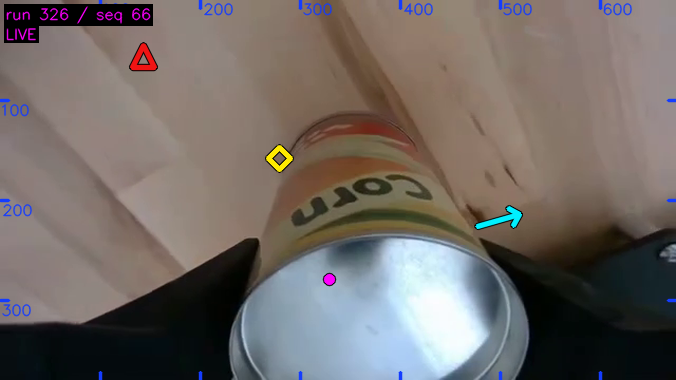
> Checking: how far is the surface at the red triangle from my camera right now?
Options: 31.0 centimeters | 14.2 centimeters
14.2 centimeters
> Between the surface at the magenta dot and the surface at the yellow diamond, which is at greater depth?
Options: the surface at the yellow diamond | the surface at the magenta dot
the surface at the yellow diamond
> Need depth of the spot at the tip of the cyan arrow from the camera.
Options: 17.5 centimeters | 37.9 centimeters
17.5 centimeters
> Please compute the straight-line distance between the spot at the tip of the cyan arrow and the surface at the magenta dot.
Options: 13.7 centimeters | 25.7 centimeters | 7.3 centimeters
13.7 centimeters
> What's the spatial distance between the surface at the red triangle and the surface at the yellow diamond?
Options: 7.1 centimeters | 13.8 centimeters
7.1 centimeters
